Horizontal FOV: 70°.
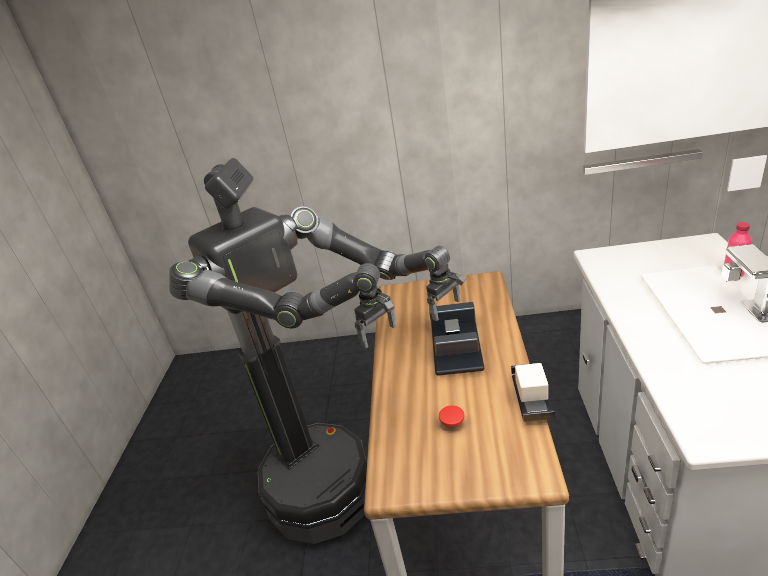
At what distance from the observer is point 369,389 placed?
3.285m

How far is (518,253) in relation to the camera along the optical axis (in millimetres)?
3392

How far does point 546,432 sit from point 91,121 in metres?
2.844

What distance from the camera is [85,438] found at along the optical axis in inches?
113.35

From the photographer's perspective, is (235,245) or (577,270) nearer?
(235,245)

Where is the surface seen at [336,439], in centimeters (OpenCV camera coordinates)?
(-23.1, 73.6, 264.6)

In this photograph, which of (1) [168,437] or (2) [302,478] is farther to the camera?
(1) [168,437]

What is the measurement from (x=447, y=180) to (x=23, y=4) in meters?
2.336

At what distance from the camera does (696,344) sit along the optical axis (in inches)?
73.55

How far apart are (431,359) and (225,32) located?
1.953 m

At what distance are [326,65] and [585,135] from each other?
1.351 m

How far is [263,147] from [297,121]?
0.827 feet

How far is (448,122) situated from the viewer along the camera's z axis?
116.65 inches

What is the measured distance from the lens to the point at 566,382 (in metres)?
3.070

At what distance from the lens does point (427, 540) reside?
2.411 meters

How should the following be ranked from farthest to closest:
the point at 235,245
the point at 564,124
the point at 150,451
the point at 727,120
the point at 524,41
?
the point at 150,451 → the point at 564,124 → the point at 524,41 → the point at 727,120 → the point at 235,245

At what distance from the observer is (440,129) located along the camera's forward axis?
2.985 metres

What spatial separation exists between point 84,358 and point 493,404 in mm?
2268

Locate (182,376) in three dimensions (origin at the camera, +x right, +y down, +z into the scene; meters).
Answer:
(-1.366, 0.600, 3.691)

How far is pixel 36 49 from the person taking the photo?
2814 millimetres

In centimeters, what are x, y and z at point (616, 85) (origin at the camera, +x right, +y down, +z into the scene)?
(95.2, -82.9, 223.1)

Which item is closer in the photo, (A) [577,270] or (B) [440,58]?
(B) [440,58]

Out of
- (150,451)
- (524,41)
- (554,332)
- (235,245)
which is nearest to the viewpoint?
(235,245)
